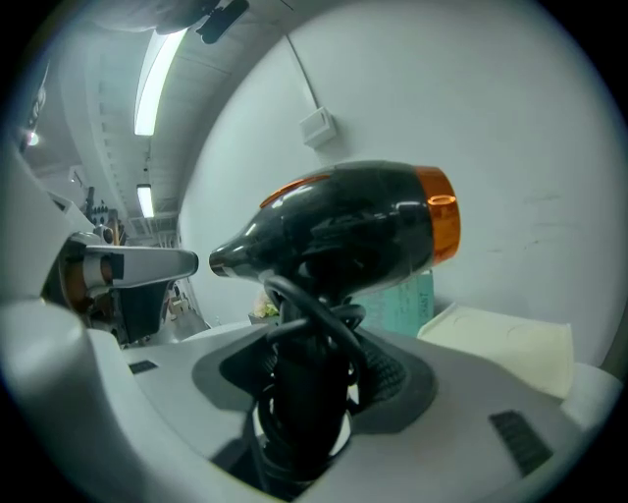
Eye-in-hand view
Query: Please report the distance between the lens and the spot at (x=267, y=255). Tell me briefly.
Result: It's 8.6 cm away.
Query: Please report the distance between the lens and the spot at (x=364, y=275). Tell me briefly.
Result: It's 8.0 cm away.
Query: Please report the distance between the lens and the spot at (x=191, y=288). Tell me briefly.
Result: It's 227.7 cm away.
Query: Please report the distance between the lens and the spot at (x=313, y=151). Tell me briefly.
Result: It's 39.4 cm away.
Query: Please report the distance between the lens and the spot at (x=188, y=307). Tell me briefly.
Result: It's 280.7 cm away.
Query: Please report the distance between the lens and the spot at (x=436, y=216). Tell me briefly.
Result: It's 6.1 cm away.
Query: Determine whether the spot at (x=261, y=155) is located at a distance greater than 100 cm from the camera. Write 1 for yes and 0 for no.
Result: 0
